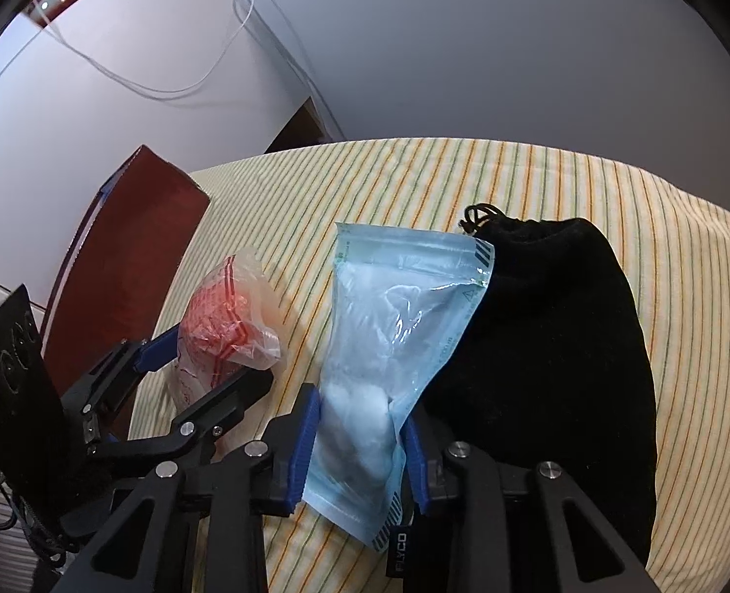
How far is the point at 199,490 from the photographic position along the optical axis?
57mm

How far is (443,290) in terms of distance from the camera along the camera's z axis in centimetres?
9.7

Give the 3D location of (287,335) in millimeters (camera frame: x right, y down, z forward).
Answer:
(-41, 20, 157)

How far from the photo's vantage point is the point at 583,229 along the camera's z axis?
0.286 feet

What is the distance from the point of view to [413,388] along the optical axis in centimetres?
9.4

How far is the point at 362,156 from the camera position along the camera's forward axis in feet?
0.634

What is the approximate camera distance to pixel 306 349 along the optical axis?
149 millimetres

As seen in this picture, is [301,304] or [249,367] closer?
[249,367]

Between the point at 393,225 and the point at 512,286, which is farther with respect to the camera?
the point at 393,225

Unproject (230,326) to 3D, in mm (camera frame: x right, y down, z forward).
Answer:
(-56, 12, 118)

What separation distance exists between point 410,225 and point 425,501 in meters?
0.127

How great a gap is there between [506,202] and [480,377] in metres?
0.092

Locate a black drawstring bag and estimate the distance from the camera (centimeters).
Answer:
(558, 346), 8.4 centimeters

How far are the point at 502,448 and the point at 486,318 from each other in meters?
0.044

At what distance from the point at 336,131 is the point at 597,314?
0.703 metres

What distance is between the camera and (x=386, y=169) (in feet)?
0.583

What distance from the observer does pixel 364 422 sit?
0.322ft

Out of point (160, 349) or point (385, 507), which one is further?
point (160, 349)
